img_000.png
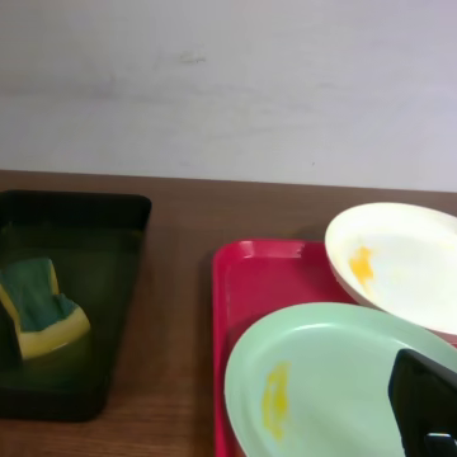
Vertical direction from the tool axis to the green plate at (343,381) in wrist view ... down
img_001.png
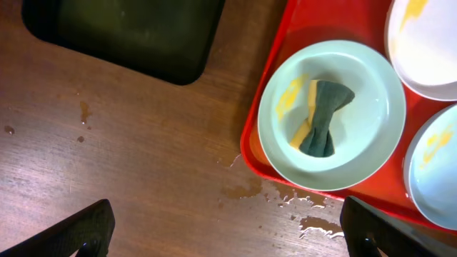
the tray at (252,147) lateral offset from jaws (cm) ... 3.1 right
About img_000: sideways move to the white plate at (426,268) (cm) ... 23.7 right
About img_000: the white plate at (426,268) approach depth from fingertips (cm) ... 28.5
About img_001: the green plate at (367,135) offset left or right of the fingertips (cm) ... 18.9 right
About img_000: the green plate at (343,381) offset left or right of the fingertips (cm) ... 11.2 right
